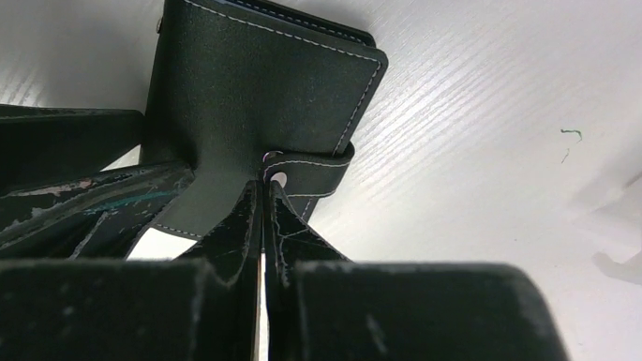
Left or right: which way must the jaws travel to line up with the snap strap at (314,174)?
I'd say right.
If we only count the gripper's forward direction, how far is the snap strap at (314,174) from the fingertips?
Close to 0.7 cm.
